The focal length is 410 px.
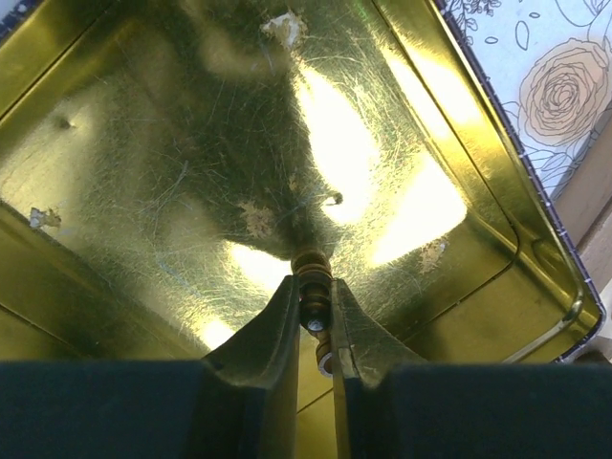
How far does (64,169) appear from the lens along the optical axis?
0.440 ft

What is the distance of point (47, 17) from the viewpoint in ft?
0.375

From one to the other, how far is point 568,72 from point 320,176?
9.7cm

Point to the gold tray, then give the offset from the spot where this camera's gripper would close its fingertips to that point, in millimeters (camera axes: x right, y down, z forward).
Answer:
(108, 143), offset (-67, -47, -17)

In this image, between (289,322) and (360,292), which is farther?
(360,292)

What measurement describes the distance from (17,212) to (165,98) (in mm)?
63

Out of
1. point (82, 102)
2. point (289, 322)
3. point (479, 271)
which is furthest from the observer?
point (479, 271)

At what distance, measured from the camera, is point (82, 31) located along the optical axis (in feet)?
0.386

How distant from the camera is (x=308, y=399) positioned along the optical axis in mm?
193

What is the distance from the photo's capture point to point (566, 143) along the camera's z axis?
156 millimetres

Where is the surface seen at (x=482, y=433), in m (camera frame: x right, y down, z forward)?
(0.013, 0.015, 0.029)

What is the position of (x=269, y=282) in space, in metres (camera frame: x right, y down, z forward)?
(-0.014, 0.021, 0.163)

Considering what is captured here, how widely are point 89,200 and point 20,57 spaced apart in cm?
4.5

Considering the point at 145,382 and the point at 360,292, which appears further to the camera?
the point at 360,292

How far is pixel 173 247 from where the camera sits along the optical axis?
0.496ft

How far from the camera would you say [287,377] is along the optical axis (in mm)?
75

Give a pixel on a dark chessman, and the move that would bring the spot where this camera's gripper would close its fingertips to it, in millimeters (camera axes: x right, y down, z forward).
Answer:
[311,265], offset (-2, -7, 4)

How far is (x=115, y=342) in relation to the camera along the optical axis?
164 millimetres

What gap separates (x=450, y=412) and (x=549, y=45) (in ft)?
0.498
